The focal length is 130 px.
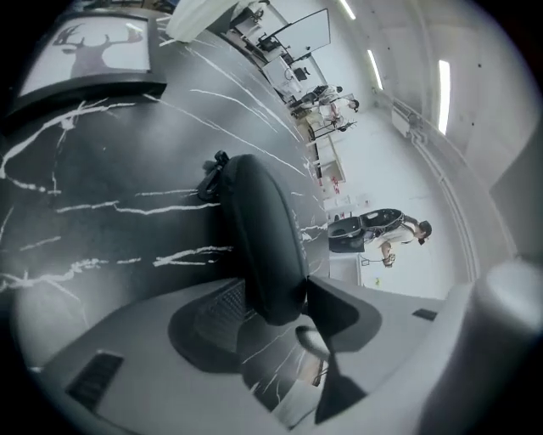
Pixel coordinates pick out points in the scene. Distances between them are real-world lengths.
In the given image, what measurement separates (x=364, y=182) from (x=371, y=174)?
298 millimetres

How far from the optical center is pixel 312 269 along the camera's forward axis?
0.269 m

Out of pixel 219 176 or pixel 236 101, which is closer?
pixel 219 176

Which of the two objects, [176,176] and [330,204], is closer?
[176,176]

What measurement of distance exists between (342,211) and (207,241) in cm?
306.6

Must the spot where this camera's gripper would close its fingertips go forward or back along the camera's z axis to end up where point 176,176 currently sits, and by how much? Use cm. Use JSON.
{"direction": "back", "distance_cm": 2.3}

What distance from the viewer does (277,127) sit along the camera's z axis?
0.276 metres

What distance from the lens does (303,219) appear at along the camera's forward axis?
278 millimetres

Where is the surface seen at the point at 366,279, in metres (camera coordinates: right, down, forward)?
(1.848, 1.296, 2.084)

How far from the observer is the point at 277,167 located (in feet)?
0.747

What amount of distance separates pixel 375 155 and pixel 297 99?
140.02 inches

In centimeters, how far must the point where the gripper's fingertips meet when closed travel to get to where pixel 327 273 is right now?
31.9

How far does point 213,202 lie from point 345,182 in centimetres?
369.8

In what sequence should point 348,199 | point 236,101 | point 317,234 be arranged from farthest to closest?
point 348,199 > point 317,234 > point 236,101

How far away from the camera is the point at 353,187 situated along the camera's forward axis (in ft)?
9.601

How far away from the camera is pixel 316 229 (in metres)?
0.339

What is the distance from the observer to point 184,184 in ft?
0.303

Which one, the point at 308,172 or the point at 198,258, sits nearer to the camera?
the point at 198,258

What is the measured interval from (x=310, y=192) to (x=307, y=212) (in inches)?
3.38

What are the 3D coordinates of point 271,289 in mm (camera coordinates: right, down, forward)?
(-2, 59, 94)

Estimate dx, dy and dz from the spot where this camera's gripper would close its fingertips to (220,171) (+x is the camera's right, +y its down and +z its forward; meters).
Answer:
(-0.062, -0.098, 0.009)

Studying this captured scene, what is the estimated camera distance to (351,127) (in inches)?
134.79

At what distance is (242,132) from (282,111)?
0.287 metres

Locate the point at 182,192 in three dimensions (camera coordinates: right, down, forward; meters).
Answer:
(-0.074, -0.019, 0.090)

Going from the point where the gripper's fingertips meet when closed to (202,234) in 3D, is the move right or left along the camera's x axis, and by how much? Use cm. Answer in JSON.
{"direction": "left", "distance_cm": 6.9}

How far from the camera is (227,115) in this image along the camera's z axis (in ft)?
0.475

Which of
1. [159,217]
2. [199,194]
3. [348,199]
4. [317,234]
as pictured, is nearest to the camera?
[159,217]
